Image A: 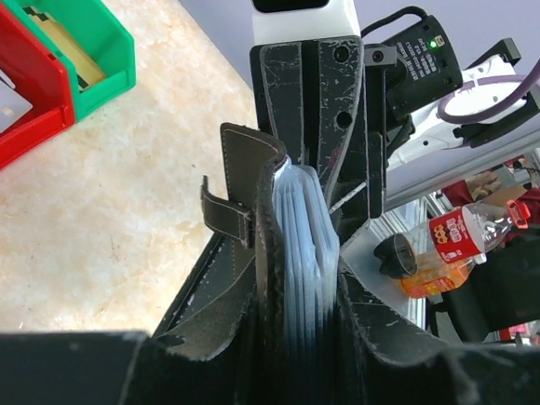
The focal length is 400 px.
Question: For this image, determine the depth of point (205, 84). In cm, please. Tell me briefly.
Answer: Somewhere near 73.2 centimeters.

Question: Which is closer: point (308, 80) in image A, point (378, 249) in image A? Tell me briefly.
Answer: Looks like point (308, 80) in image A.

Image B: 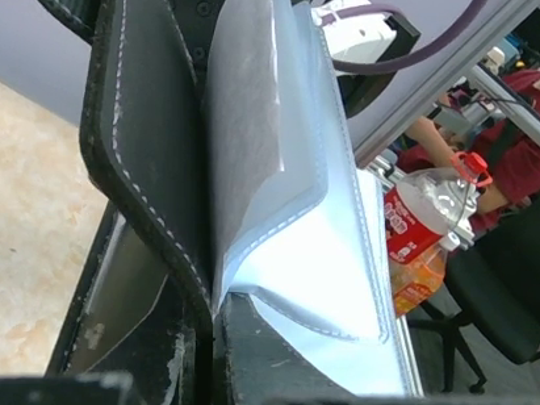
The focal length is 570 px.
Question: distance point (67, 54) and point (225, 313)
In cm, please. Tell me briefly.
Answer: Best guess: 84.7 centimeters.

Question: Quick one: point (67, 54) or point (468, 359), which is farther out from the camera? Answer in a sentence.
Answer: Point (468, 359) lies farther out.

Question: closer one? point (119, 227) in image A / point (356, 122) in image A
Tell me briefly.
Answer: Point (356, 122) in image A, by the look of it.

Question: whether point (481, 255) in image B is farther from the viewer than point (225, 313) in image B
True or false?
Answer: true

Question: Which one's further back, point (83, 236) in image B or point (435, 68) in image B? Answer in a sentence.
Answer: Point (435, 68) in image B is the farther one.

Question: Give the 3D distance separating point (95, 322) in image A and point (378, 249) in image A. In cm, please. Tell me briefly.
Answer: Looks like 65.5 centimeters.

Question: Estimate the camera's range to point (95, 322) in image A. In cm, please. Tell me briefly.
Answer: 42.8 centimeters.

